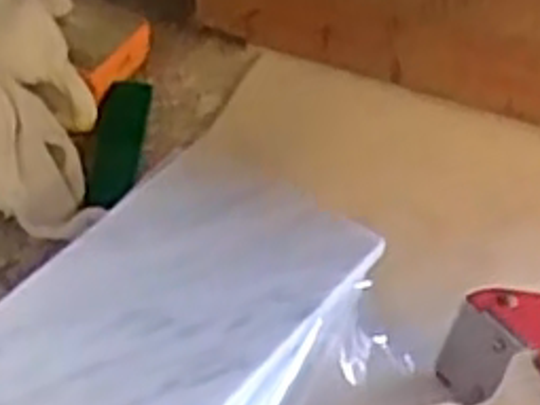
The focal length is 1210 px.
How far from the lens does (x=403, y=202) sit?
0.652m

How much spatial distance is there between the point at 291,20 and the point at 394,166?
107 mm

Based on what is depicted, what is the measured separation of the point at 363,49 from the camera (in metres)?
0.704

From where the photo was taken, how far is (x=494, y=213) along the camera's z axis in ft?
2.152

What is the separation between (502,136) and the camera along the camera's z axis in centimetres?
69.4

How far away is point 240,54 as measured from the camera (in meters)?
0.735

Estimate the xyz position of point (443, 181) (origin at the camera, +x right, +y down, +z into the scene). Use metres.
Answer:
(0.095, -0.012, 0.664)

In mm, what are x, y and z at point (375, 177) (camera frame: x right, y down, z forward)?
(58, -14, 662)

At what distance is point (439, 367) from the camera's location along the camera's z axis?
56.4 cm

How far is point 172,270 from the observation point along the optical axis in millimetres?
502

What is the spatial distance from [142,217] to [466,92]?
10.04 inches

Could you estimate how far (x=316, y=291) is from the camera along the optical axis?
1.655 feet

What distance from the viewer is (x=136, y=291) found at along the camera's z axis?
0.493 meters

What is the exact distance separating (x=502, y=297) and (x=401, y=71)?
0.702 feet

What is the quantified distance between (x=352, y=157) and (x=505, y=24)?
0.108m

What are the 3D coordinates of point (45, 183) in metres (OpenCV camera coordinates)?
(-0.117, -0.010, 0.627)

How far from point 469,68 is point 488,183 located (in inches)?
2.61
